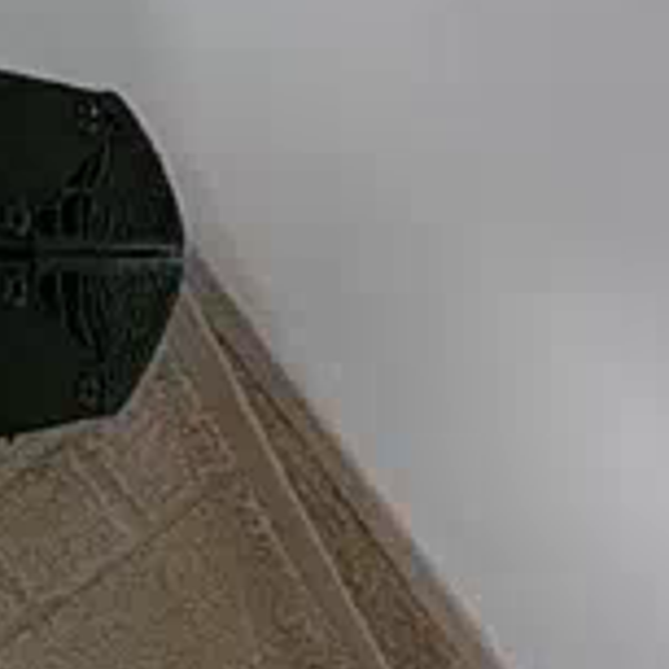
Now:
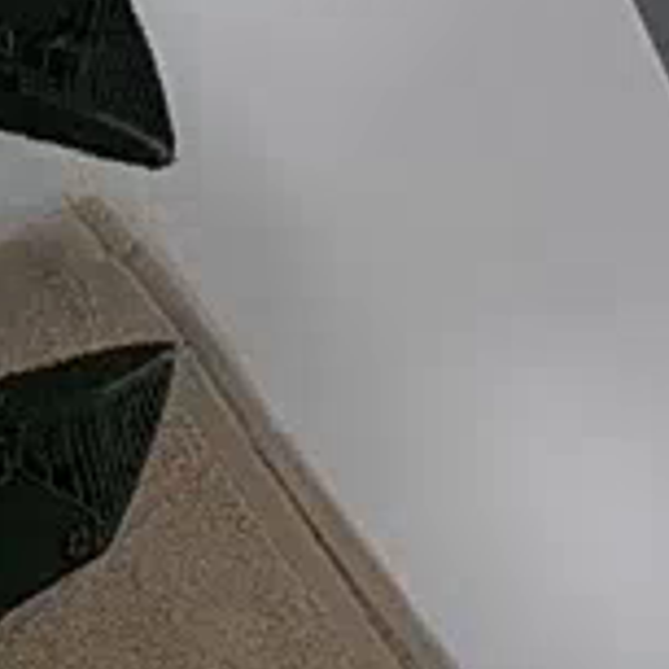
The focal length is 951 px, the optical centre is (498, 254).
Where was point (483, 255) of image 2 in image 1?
[509, 225]
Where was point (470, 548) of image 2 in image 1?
[485, 507]
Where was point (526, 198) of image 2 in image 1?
[556, 169]
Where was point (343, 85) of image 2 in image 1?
[374, 56]
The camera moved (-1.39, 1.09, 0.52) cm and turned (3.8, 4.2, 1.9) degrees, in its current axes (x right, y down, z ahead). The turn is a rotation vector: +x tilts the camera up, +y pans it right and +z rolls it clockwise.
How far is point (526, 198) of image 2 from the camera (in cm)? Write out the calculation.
In image 1: (556, 169)
Lens distortion: small
Corrected for the turn = (556, 169) rotated by (-3.8, -4.2, -1.9) degrees = (484, 232)
Shift in x = 484 - 526 = -42 px
Pixels from centre = 484 - 498 = -14 px
Depth = (focal length * move right - pixels from centre * move ahead) / shift = (951 * (-1.39) - (-14) * 0.52) / (-42) = (-1321.89 - (-7.28)) / (-42) = -1314.61 / (-42) = 31.3 cm
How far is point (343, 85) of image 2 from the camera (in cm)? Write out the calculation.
In image 1: (374, 56)
Lens distortion: small
Corrected for the turn = (374, 56) rotated by (-3.8, -4.2, -1.9) degrees = (299, 124)
Shift in x = 299 - 343 = -44 px
Pixels from centre = 299 - 498 = -199 px
Depth = (focal length * move right - pixels from centre * move ahead) / shift = (951 * (-1.39) - (-199) * 0.52) / (-44) = (-1321.89 - (-103.48)) / (-44) = -1218.41 / (-44) = 27.7 cm
